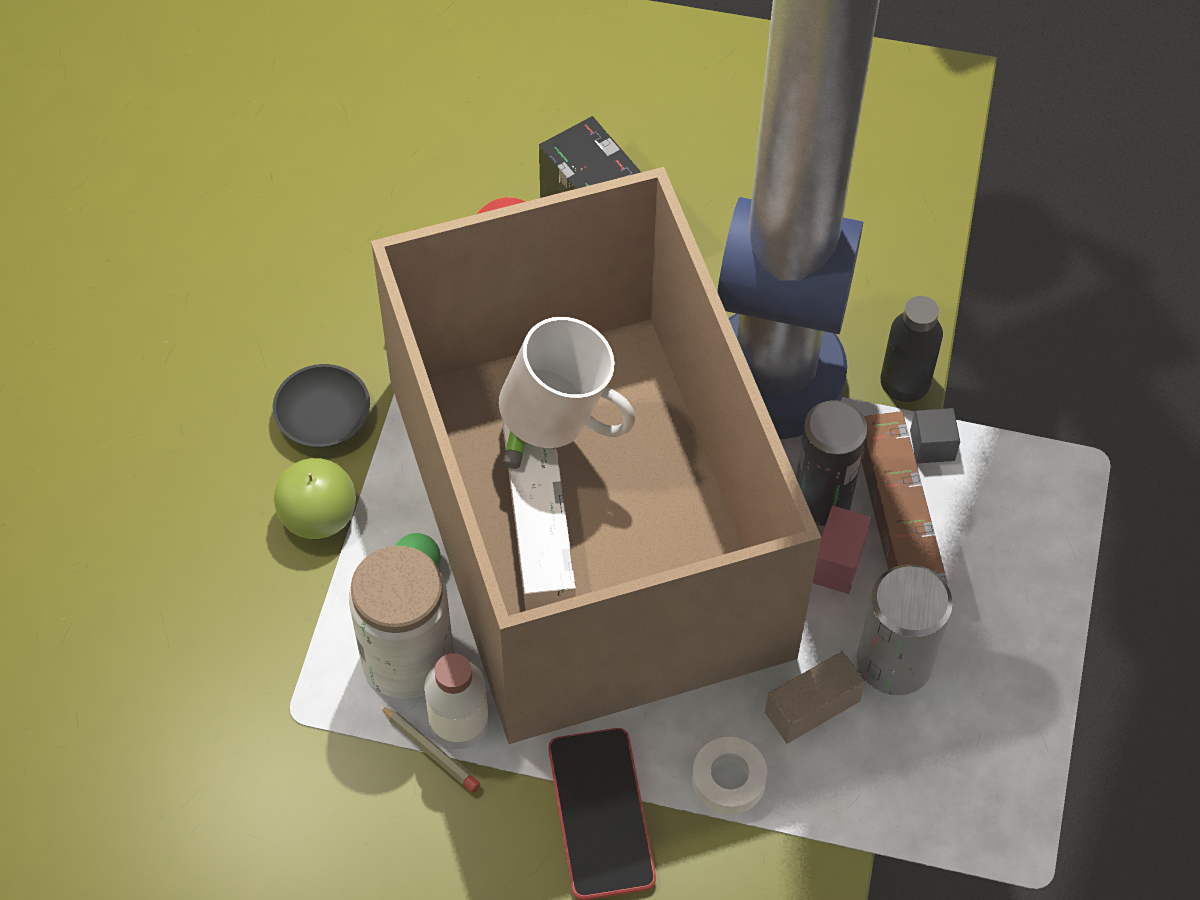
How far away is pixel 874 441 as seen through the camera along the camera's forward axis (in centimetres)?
197.7

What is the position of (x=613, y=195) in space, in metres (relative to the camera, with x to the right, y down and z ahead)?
(0.012, -0.218, 1.901)

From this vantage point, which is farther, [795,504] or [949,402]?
[949,402]

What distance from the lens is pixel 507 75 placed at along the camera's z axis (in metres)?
2.241

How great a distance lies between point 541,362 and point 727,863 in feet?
1.533

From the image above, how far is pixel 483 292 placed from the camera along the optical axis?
1962mm

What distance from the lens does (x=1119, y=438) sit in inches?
110.55

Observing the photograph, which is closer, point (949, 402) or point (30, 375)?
point (30, 375)

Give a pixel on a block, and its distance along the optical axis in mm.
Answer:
(935, 435), 1984 mm

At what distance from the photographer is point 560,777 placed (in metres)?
1.844

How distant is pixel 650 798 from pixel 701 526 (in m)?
0.261

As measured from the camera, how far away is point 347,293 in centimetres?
210.3

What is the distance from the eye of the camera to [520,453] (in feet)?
6.398

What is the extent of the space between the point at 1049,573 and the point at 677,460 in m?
0.345

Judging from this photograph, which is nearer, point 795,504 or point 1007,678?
point 795,504

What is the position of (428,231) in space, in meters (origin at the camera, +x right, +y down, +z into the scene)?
(-0.145, -0.184, 1.868)

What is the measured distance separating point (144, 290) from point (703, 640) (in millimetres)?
667

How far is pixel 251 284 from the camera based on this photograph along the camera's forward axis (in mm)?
2108

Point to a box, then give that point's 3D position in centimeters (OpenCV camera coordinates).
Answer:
(898, 495), at (26.3, 4.0, 194.9)
